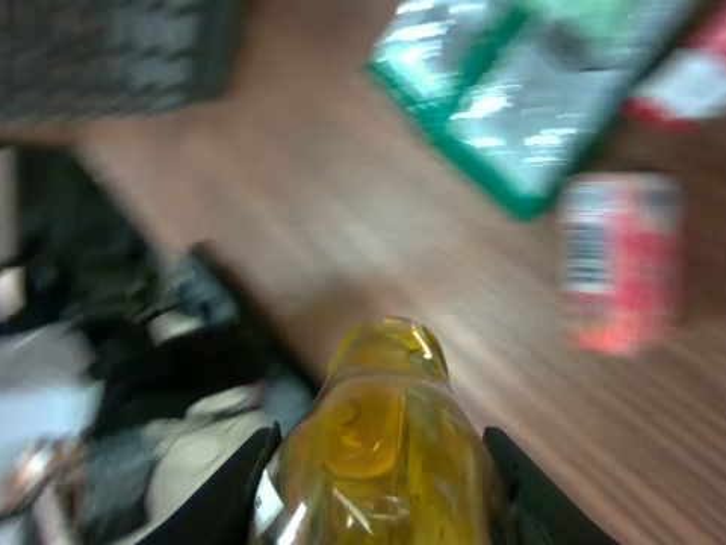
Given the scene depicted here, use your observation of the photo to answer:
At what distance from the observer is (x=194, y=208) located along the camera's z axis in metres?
0.547

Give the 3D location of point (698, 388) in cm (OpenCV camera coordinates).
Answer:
(15.6, 5.4, 22.1)

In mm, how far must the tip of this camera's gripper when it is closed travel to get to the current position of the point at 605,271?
139

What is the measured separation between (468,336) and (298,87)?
237 millimetres

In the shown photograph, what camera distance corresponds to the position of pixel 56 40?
35.4 cm

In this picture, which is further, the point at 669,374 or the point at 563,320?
the point at 563,320

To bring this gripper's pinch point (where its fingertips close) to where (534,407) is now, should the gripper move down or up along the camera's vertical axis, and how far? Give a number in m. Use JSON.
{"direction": "down", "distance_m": 0.045}

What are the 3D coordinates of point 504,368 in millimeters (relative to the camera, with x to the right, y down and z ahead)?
(86, 58, 294)

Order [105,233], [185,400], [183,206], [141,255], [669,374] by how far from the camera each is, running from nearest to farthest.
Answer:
[669,374] → [185,400] → [183,206] → [105,233] → [141,255]

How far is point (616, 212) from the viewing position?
0.186 meters

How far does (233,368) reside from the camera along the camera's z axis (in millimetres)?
400

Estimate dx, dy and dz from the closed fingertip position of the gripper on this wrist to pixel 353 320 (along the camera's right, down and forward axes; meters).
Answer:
(-0.010, 0.003, 0.292)

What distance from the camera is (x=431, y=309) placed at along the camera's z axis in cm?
32.9

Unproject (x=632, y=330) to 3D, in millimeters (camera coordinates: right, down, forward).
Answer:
(110, 24, 195)

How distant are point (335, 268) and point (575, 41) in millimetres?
234

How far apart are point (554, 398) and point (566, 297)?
0.196ft

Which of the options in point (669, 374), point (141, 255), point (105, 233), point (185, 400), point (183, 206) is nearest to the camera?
point (669, 374)

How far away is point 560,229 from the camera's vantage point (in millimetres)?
257

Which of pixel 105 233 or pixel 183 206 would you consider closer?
pixel 183 206

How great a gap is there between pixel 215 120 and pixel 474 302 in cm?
33.1

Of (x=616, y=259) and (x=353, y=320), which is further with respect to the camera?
(x=353, y=320)

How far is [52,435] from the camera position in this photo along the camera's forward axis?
0.298 meters

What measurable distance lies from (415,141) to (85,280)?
7.272 ft

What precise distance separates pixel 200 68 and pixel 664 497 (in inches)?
18.32

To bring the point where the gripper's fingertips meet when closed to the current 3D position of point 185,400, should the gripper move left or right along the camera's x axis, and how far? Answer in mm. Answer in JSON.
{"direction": "left", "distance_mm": 131}

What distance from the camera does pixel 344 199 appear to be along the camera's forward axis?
1.225 ft

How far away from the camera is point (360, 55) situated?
0.340 m
